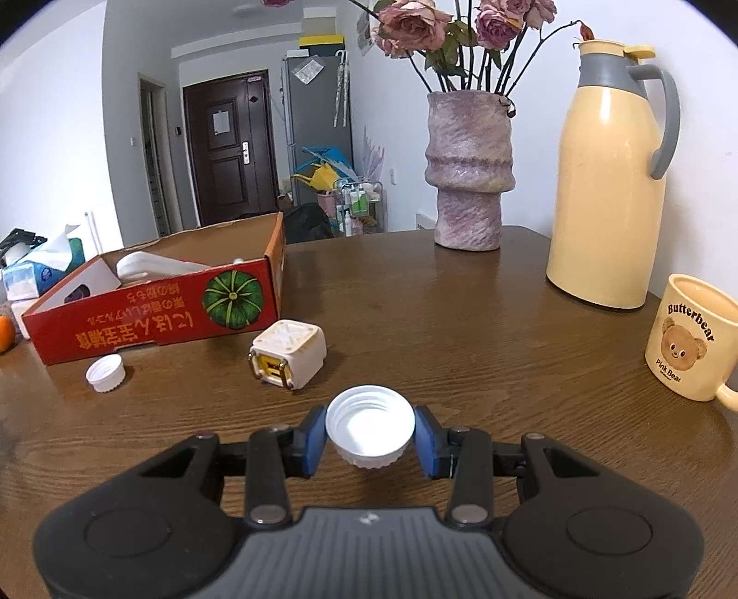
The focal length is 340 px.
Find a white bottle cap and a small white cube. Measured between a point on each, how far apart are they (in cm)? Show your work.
White bottle cap: pixel (370, 421), depth ≈ 12.7 cm
Small white cube: pixel (288, 354), depth ≈ 22.6 cm
Difference in the image plane ≈ 5.8 cm
Depth difference = 22.6 - 12.7 = 9.9 cm
Total distance = √(difference in the image plane² + depth difference²) = √(5.8² + 9.9²) = 11.5 cm
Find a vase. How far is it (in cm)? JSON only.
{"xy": [470, 146], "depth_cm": 40.0}
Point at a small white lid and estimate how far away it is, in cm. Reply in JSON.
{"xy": [106, 373], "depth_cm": 24.0}
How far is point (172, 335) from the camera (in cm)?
30.0
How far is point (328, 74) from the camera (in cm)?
226.8
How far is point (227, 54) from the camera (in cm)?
305.4
